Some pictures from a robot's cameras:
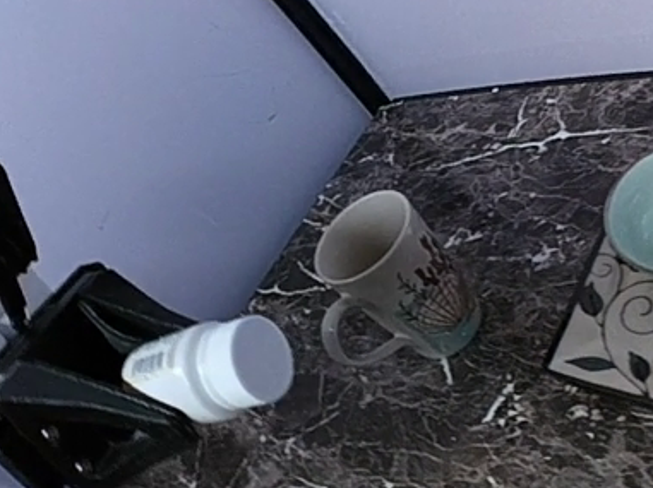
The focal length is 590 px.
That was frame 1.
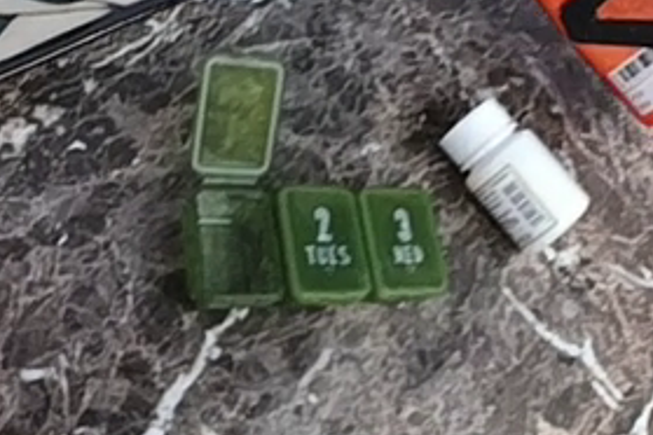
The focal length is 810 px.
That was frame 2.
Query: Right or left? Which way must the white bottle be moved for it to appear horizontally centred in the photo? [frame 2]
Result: left
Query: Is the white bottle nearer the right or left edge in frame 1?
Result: left
